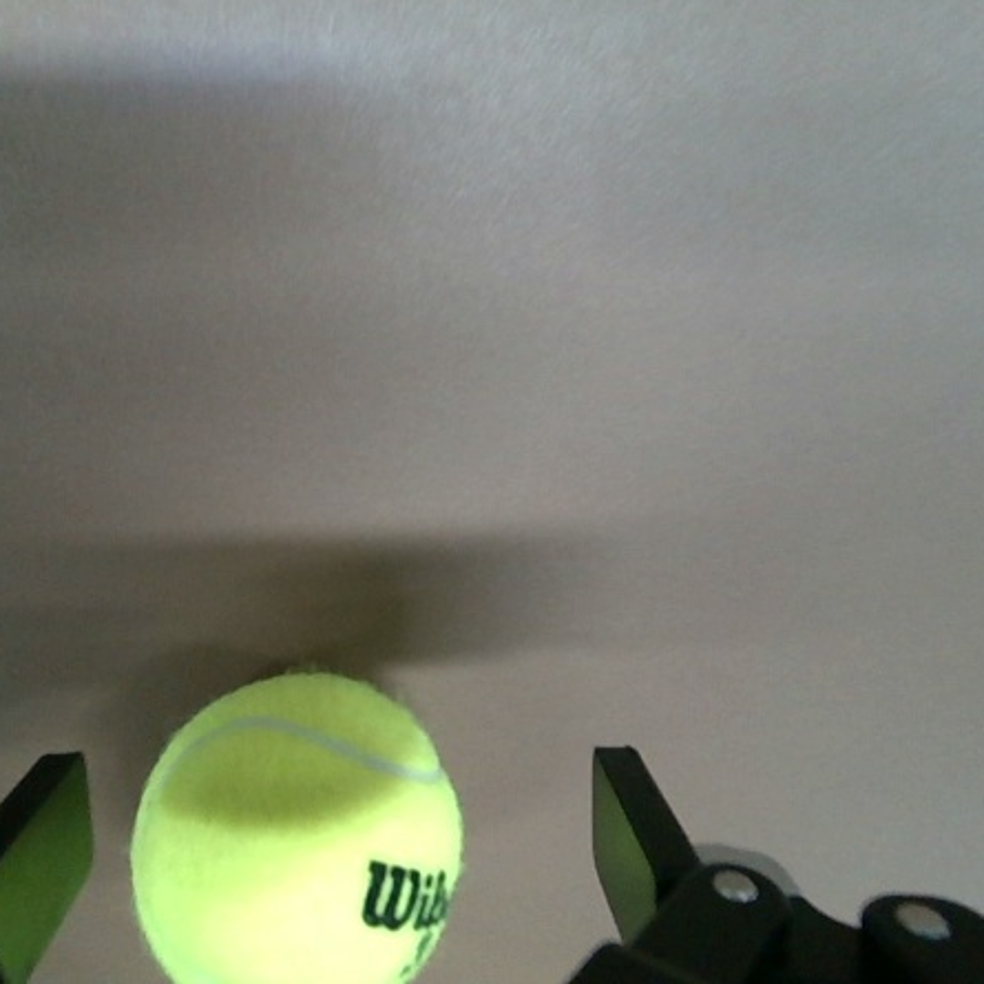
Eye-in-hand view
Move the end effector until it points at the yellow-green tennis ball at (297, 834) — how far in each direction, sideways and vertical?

left 0.7 cm; down 0.7 cm

